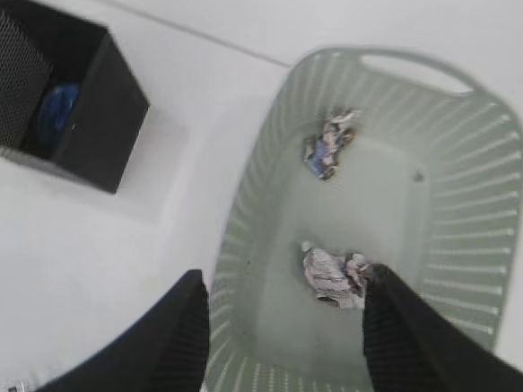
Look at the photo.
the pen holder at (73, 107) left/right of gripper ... Left.
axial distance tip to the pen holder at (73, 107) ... 0.11 metres.
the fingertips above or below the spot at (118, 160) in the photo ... Below.
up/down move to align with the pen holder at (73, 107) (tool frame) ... Up by 0.02 metres.
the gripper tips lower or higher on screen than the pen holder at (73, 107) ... Lower.
